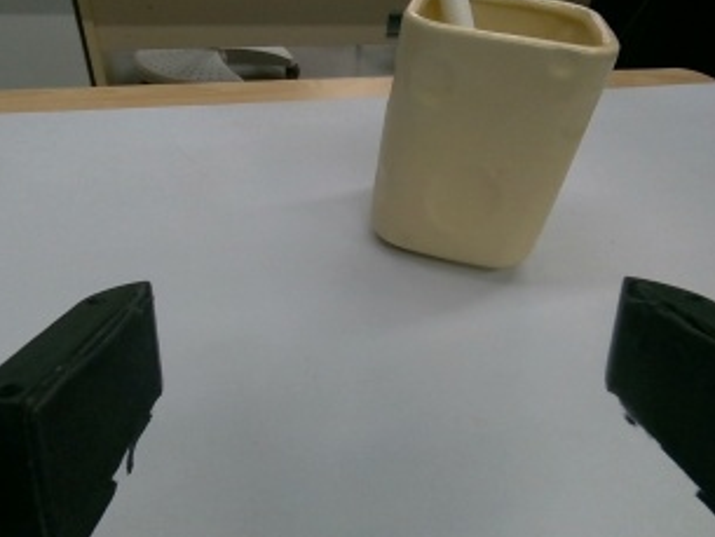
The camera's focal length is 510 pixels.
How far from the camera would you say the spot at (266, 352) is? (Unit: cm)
20.4 centimeters.
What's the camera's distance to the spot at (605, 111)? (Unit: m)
The spot at (605, 111) sits about 0.446 meters away.
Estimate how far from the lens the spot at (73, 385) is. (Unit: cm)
It's about 6.3 centimeters away.
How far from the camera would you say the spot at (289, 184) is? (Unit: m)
It's about 0.302 meters away.
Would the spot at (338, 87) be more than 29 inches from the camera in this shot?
Nope
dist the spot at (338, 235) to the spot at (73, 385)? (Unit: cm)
21.0 centimeters or so.
